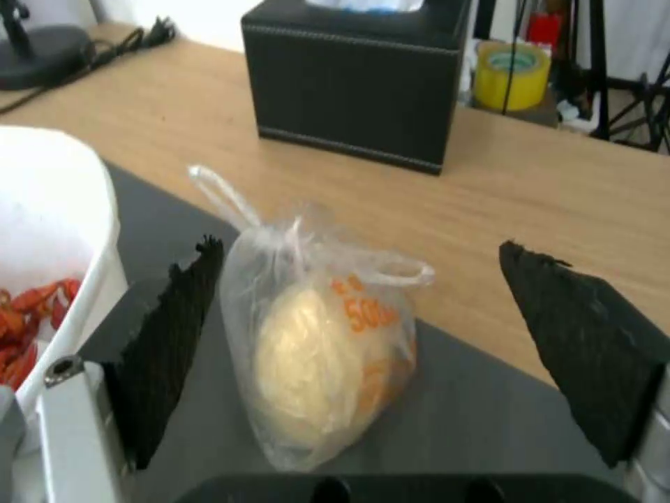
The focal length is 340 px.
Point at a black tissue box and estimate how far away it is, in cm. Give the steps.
Location: (355, 77)
Endpoints: (246, 58), (458, 88)
Apparent size = sqrt((458 - 246)**2 + (88 - 58)**2) = 214 px
True size ~ 20.0 cm
Distance from the camera = focal length * true size / apparent size = 340 * 20.0 / 214 = 31.8 cm
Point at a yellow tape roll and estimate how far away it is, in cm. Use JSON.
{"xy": [518, 75], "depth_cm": 60.2}
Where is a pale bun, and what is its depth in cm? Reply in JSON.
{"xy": [322, 350], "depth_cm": 16.9}
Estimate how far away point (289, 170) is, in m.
0.339
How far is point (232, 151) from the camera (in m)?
0.366
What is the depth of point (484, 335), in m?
0.227
